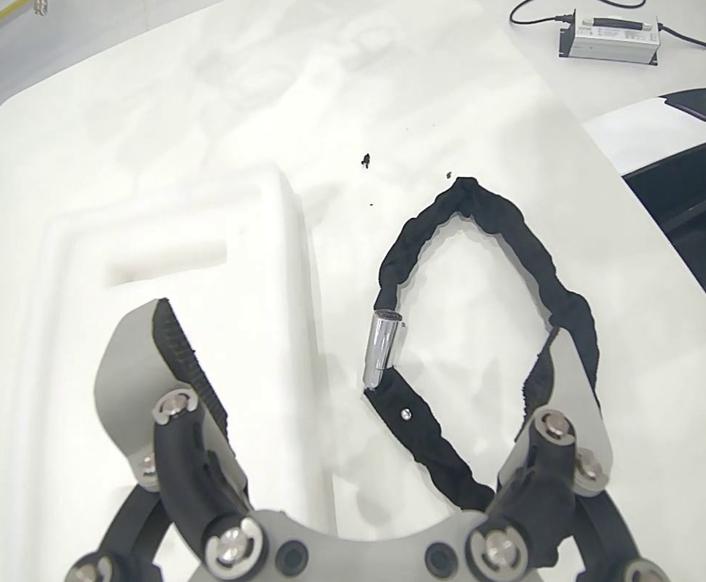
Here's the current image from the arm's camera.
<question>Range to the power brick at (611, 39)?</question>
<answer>It's roughly 951 millimetres from the lens.</answer>
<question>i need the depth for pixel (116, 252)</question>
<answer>282 millimetres or so.</answer>
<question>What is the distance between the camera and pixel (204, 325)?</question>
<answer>About 245 millimetres from the camera.</answer>
